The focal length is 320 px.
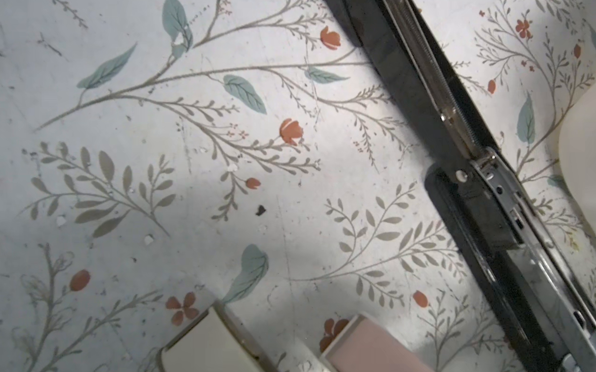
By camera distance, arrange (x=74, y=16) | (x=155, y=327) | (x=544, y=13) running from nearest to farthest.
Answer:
(x=155, y=327) → (x=74, y=16) → (x=544, y=13)

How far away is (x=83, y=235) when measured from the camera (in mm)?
133

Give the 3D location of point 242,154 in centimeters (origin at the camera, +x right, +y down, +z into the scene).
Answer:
(-2.5, -1.3, 15.2)

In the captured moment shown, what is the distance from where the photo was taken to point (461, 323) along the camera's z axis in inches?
6.09

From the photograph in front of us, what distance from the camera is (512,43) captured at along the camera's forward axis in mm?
202

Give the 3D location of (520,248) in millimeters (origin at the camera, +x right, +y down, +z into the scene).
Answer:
(107, 28, 140)

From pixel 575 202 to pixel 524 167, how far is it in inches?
1.76

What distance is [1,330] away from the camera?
121 millimetres

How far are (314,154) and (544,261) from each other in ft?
0.396

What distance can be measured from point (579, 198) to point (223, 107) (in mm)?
210

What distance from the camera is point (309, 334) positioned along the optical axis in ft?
0.458

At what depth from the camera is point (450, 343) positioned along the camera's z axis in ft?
0.495

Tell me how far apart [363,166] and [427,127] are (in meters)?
0.036

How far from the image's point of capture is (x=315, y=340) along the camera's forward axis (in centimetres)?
14.0

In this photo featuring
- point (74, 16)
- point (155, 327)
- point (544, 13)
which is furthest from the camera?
point (544, 13)

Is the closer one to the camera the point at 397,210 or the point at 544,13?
the point at 397,210

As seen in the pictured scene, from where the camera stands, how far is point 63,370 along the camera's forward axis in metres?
0.121

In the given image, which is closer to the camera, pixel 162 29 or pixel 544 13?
pixel 162 29

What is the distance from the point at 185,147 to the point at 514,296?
177mm

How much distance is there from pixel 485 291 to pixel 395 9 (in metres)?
0.140

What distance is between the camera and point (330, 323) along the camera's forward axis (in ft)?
0.467

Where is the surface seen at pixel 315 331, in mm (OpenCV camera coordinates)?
(8, 63, 141)
